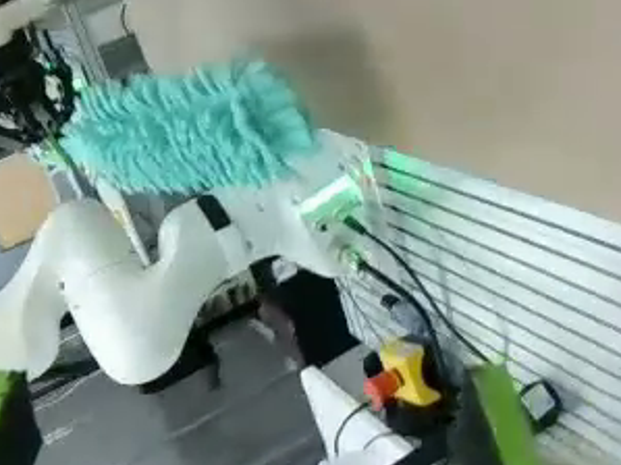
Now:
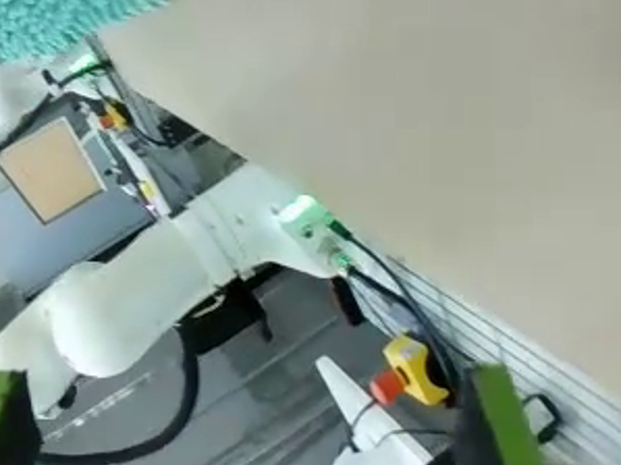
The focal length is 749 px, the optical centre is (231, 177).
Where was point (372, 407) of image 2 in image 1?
[360, 412]
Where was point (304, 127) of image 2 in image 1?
[397, 61]
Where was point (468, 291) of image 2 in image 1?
[551, 188]
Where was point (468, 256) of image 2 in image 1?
[560, 146]
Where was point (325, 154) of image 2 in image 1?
[414, 84]
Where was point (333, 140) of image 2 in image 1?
[430, 65]
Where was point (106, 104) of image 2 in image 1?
hidden
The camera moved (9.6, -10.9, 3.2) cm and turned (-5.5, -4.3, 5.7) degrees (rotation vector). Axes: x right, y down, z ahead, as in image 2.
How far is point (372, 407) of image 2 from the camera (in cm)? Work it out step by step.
Same point in image 1: (360, 412)
Lens distortion: too large to triangulate
Estimated depth ≈ 103.0 cm
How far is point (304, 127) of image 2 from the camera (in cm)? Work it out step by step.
Same point in image 1: (397, 61)
Lens distortion: small
With the camera's turn undone = (397, 61) rotated by (5.5, 4.3, -5.7) degrees = (445, -37)
Shift in y = -37 - 127 = -164 px
Pixels from centre = -37 - 177 = -214 px
Depth = (focal length × move down - pixels from centre × move ahead) / shift = (749 × (-10.9) - (-214) × 3.2) / (-164) = (-8164.1 - (-684.8)) / (-164) = -7479.3 / (-164) = 45.6 cm
